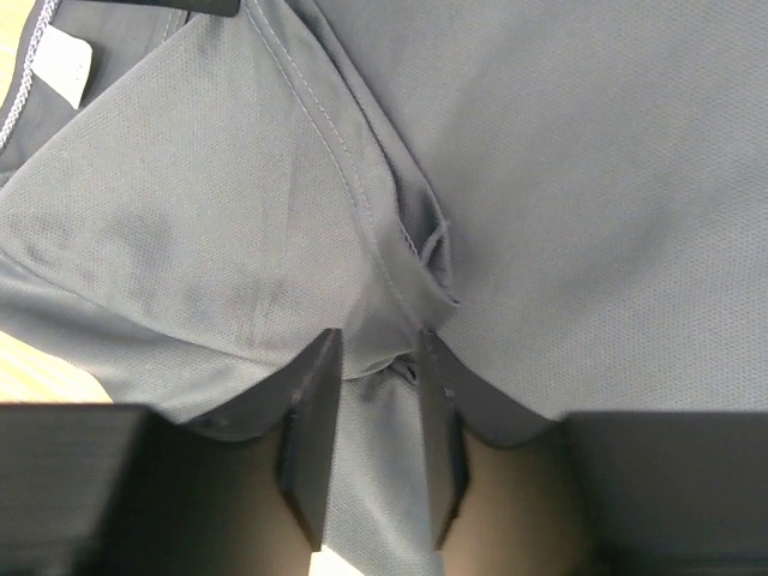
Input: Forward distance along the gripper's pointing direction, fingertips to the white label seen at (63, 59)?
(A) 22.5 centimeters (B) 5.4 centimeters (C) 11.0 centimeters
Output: C
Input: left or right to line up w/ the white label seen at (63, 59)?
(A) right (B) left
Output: B
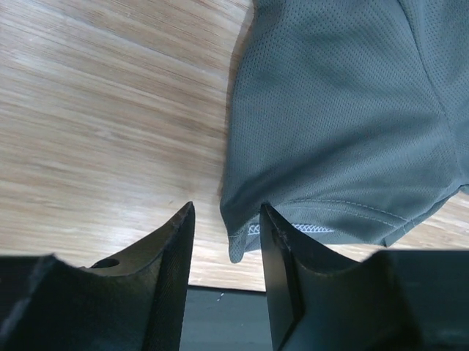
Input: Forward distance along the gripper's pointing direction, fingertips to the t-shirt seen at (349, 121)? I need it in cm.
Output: 3.0 centimeters
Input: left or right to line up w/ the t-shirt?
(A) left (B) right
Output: B
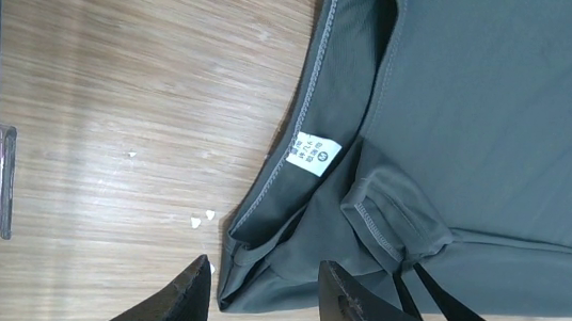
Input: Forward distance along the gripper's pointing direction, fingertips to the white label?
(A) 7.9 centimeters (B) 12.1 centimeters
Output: B
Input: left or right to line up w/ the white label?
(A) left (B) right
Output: B
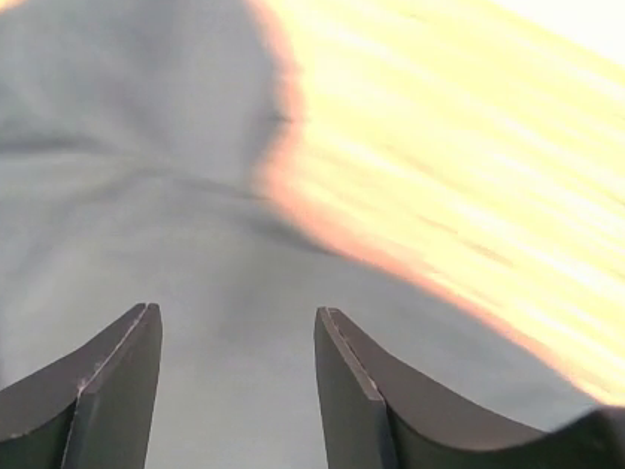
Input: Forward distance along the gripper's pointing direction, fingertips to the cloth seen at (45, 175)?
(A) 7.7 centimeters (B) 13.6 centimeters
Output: B
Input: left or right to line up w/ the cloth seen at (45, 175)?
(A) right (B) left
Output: B
